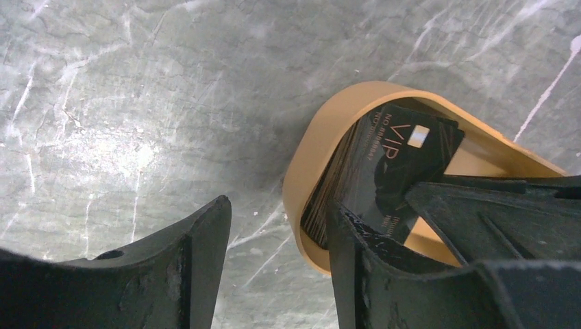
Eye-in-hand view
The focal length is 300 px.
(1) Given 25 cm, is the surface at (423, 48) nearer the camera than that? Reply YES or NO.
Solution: YES
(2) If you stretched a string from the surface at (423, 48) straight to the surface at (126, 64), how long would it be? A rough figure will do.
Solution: 15 cm
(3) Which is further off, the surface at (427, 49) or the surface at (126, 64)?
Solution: The surface at (427, 49)
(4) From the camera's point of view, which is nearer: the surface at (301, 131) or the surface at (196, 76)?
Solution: The surface at (196, 76)
